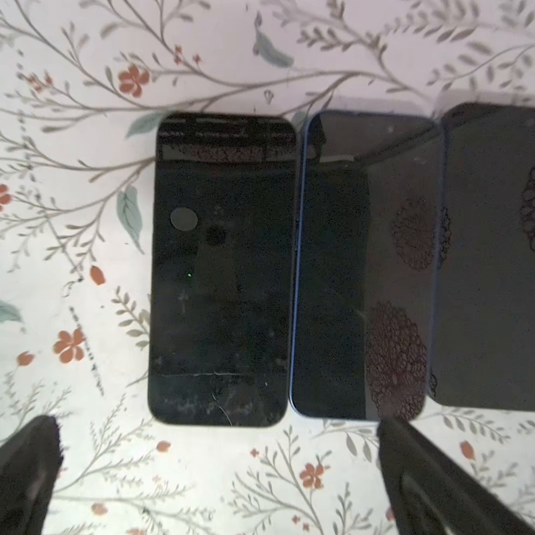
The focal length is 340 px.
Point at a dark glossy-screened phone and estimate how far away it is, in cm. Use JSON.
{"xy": [225, 158], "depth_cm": 17.4}
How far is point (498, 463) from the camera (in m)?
0.18
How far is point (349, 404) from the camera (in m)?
0.17
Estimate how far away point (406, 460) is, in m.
0.08
